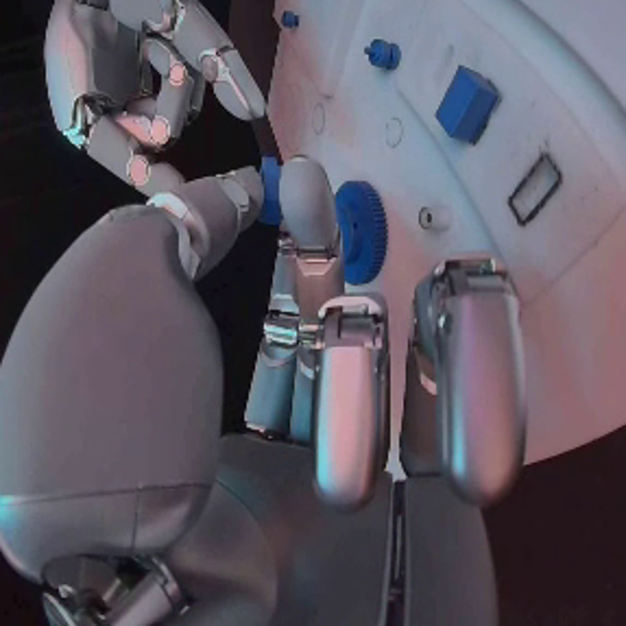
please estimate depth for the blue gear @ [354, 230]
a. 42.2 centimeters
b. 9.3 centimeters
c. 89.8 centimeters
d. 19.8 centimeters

d.

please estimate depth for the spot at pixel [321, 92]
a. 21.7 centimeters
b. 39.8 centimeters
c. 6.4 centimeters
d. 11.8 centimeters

a.

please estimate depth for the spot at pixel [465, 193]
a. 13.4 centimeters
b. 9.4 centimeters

a.

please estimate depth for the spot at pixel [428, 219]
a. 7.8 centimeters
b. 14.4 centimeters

b.

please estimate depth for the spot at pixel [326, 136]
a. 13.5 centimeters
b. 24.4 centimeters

b.

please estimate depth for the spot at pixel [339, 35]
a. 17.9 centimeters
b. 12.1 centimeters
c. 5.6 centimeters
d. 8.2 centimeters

a.

